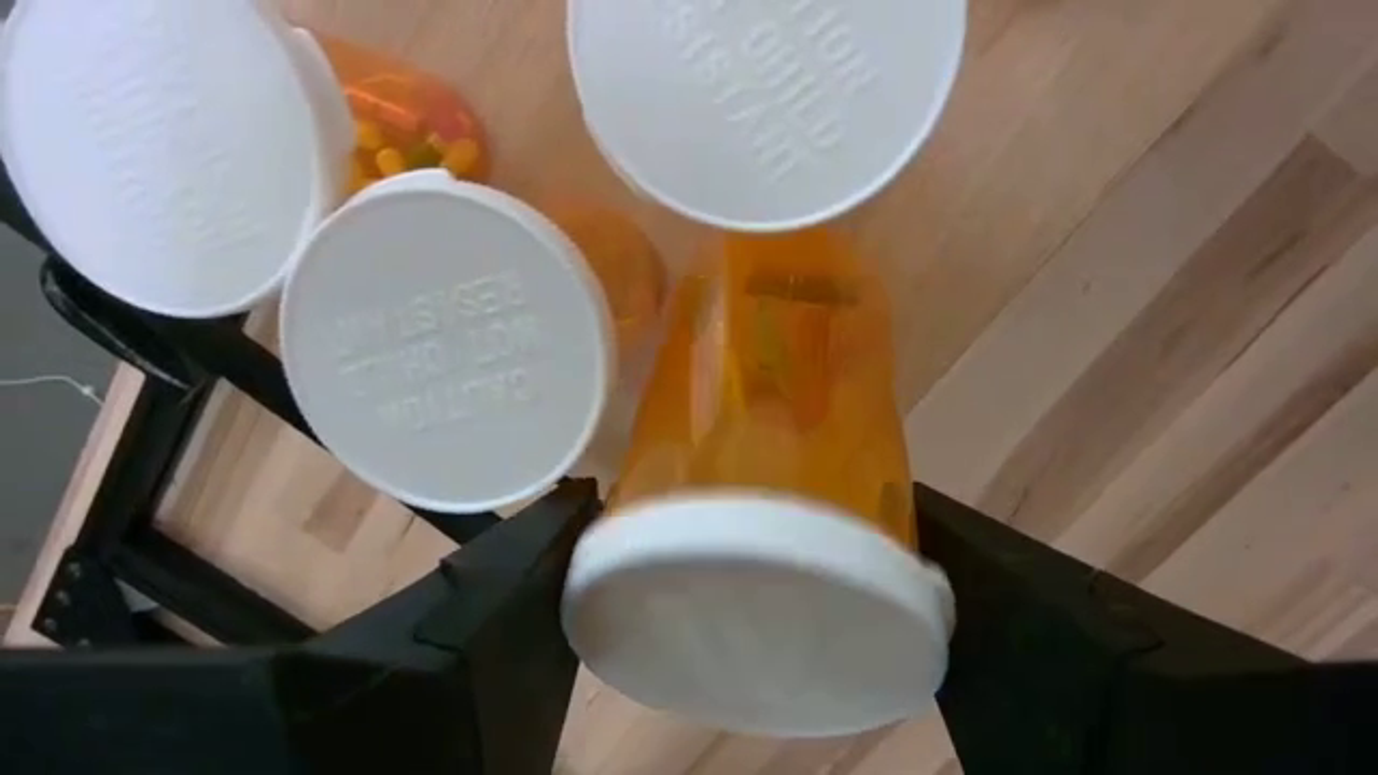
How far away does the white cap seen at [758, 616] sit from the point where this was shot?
Estimated at 78 mm.
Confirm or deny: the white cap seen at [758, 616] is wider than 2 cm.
yes
